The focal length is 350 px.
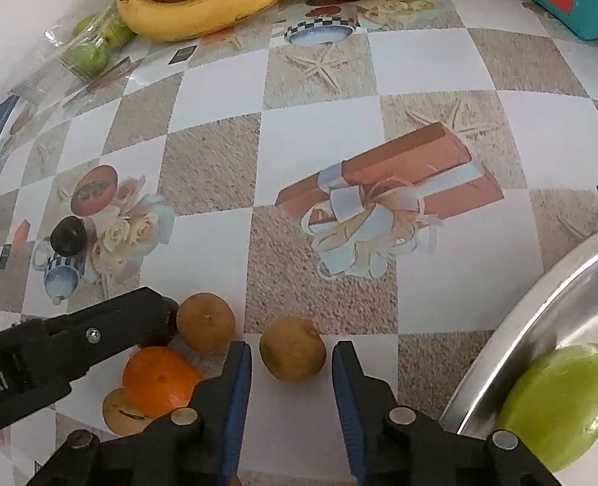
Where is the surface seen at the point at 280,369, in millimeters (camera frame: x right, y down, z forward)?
(-7, 46, 121)

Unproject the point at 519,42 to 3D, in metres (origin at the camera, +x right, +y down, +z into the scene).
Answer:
(0.144, -0.132, 0.164)

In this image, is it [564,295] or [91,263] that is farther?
[91,263]

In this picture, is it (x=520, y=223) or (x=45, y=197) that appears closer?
(x=520, y=223)

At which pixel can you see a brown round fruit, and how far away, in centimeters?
(292, 349), 12.0 centimeters

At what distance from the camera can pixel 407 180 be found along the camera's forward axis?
15.2 centimetres

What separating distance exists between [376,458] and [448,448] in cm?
1.7

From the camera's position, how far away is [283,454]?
0.125 m

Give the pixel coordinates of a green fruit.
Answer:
[558,396]

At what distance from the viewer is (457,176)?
0.145m

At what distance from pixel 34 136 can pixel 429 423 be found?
428 millimetres

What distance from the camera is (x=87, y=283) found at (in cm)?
18.9

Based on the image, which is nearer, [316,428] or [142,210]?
[316,428]

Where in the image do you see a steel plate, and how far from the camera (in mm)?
[515,326], 90 mm

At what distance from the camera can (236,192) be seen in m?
0.177

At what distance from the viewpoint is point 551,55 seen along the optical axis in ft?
0.506

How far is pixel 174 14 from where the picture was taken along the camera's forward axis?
0.233 meters

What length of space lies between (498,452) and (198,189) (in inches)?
7.10

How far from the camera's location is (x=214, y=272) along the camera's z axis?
0.538 ft

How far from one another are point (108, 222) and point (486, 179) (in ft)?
0.715
